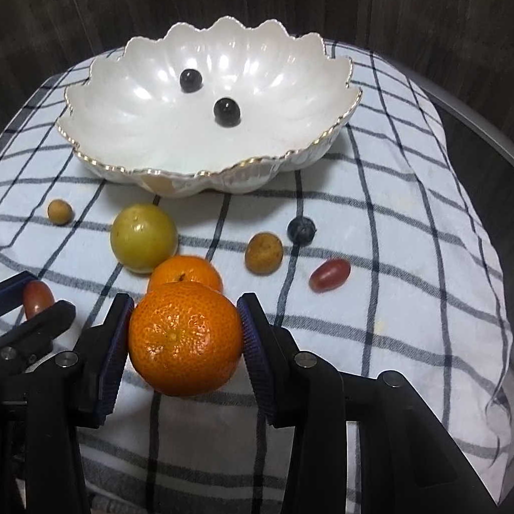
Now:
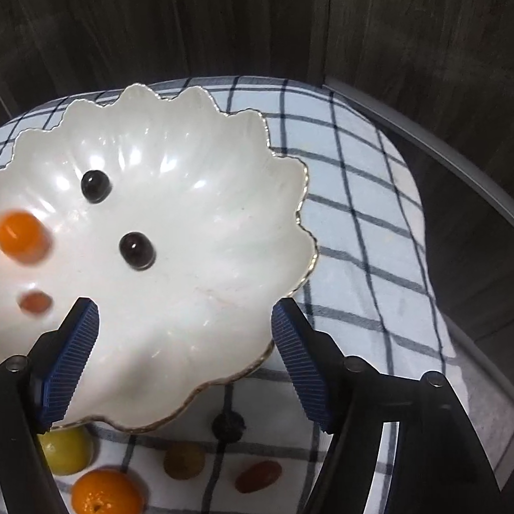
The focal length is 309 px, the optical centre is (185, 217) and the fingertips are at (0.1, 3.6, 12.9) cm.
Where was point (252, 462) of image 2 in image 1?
[324, 260]
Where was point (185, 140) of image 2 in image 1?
[264, 52]
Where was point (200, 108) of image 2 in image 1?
[276, 32]
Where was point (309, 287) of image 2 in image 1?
[357, 148]
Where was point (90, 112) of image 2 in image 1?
[188, 31]
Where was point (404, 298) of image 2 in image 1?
[431, 168]
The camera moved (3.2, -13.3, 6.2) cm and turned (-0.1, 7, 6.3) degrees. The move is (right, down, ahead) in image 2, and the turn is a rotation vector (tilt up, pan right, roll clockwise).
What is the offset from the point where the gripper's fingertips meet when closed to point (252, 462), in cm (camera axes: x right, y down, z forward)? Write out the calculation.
Same point in image 1: (324, 260)
Lens distortion: too large to triangulate
Depth by eye ≈ 14.8 cm
Right of the camera ≈ 4.3 cm
Down from the camera ≈ 15.7 cm
Offset = (right, down, depth) - fingertips = (4.3, 15.7, 14.8) - (0.1, 3.6, 12.9) = (4.2, 12.1, 1.9) cm
Between the fingers? no
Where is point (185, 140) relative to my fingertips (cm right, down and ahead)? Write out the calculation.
Same point in image 1: (264, 52)
Lens distortion: too large to triangulate
Depth by eye ≈ 27.1 cm
Right of the camera ≈ 0.1 cm
Down from the camera ≈ -6.9 cm
Offset = (right, down, depth) - fingertips = (0.1, -6.9, 27.1) - (0.1, 3.6, 12.9) = (0.0, -10.5, 14.2) cm
Between the fingers? no
